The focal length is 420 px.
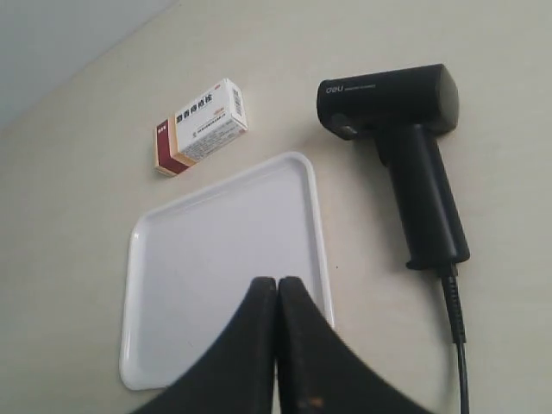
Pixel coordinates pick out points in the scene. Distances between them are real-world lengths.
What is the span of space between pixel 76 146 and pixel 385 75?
55.5 centimetres

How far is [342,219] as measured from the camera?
363 mm

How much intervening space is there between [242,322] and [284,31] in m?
0.448

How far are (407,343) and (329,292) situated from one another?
0.070 m

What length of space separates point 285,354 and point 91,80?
2.460 ft

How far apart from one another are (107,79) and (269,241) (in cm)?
46.5

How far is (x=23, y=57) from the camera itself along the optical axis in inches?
28.85

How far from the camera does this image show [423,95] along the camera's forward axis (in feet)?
0.936

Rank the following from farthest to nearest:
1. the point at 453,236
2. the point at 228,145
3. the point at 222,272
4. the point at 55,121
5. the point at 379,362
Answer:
1. the point at 55,121
2. the point at 228,145
3. the point at 222,272
4. the point at 379,362
5. the point at 453,236

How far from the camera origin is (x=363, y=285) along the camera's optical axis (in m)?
0.333

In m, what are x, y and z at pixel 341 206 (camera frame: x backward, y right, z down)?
(-0.367, 0.058, 0.014)

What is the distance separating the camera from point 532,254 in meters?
0.273

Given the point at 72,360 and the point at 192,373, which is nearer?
the point at 192,373

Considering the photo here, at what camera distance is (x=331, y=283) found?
34.9 centimetres

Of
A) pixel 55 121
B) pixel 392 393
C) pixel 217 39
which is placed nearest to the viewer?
pixel 392 393

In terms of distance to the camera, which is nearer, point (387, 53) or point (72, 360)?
point (387, 53)

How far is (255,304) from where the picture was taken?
0.098 meters

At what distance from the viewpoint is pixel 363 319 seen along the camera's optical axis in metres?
0.324

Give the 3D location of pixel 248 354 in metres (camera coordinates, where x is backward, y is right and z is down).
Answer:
(-0.078, -0.005, 0.030)

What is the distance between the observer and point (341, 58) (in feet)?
1.386

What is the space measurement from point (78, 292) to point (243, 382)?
55.4cm

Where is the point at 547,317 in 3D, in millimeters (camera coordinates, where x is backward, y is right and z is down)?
(-258, 164, 77)

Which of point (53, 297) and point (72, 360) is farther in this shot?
point (53, 297)
